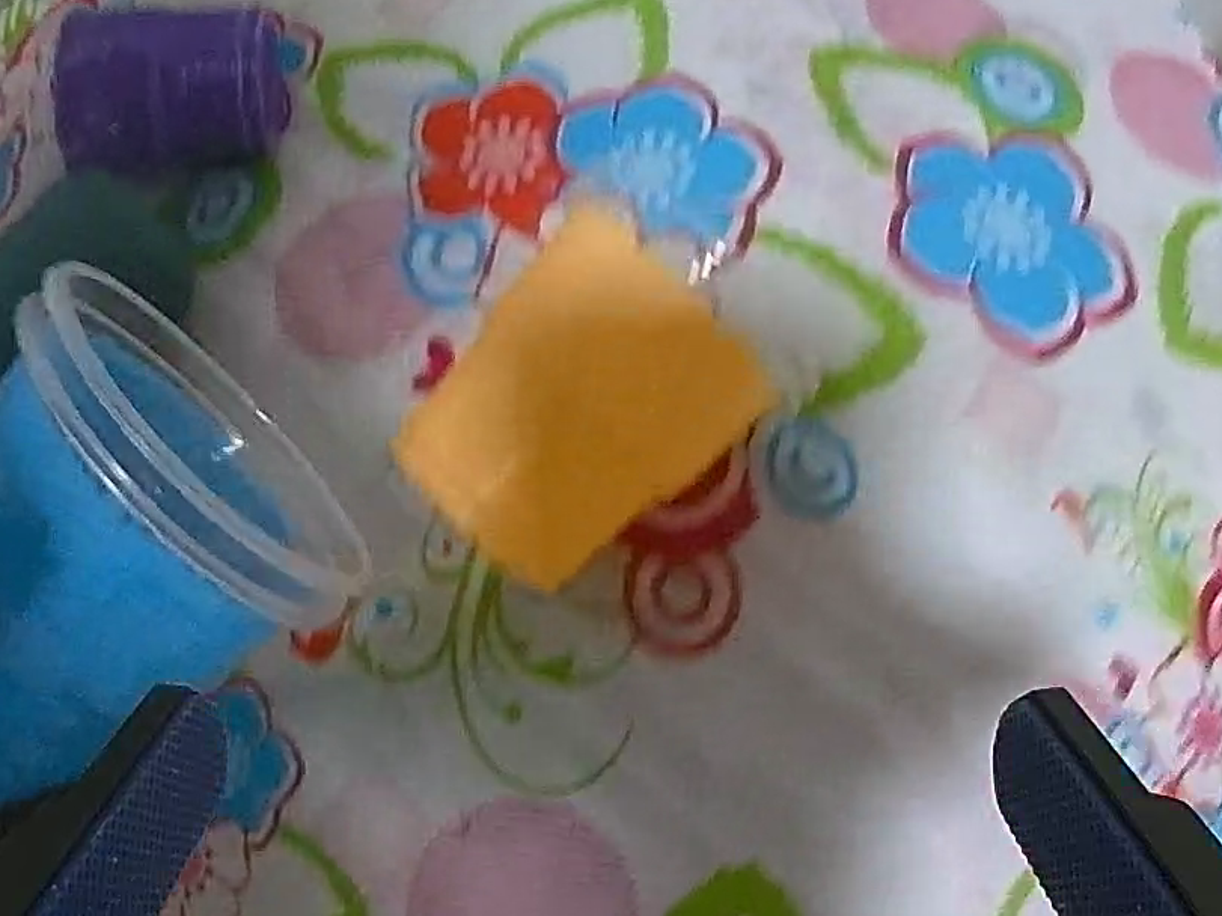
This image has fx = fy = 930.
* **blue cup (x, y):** column 88, row 544
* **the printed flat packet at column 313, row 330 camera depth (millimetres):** not visible
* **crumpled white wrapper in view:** no
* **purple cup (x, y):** column 169, row 88
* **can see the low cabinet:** no
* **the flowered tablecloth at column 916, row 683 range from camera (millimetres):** 214
